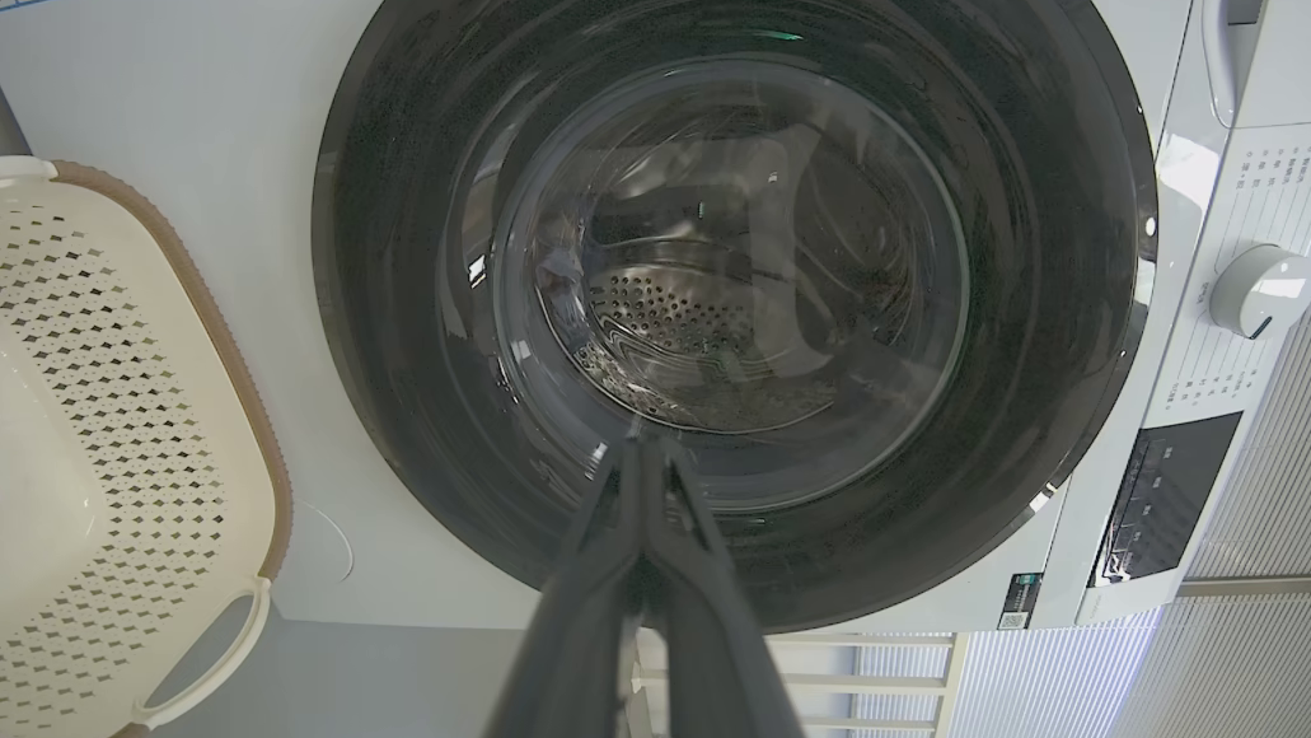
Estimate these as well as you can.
> Check whether the white knob measures more than 80 mm from side to side. (Y/N)
N
